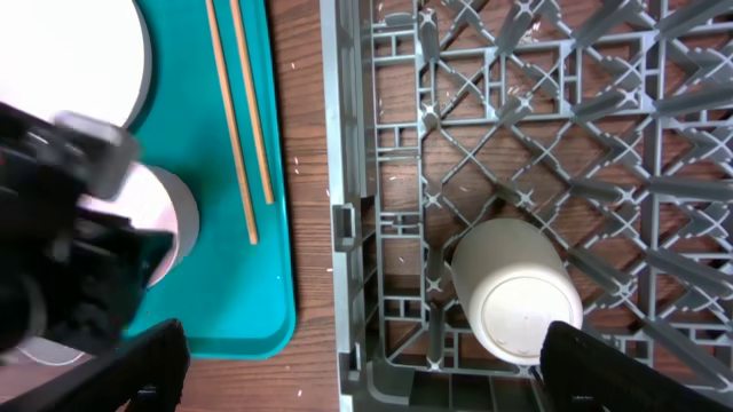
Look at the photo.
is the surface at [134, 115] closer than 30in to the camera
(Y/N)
Y
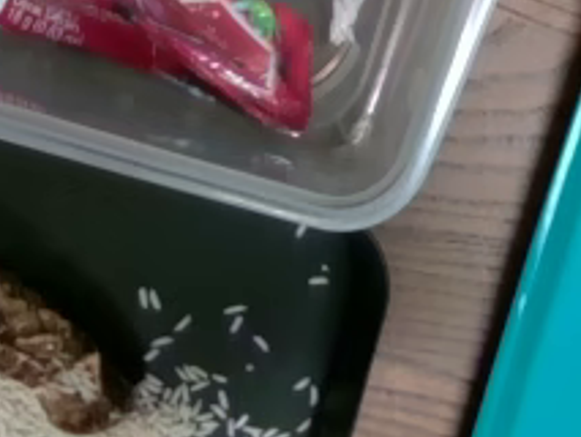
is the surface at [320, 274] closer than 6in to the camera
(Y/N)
N
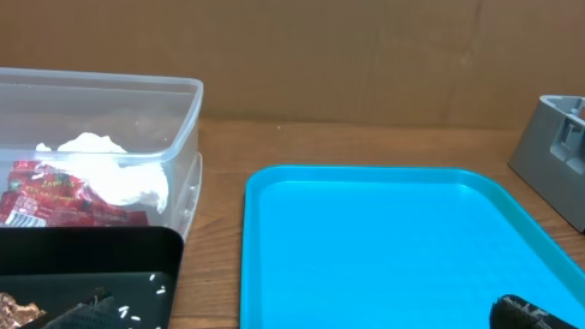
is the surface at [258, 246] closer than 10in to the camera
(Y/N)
N
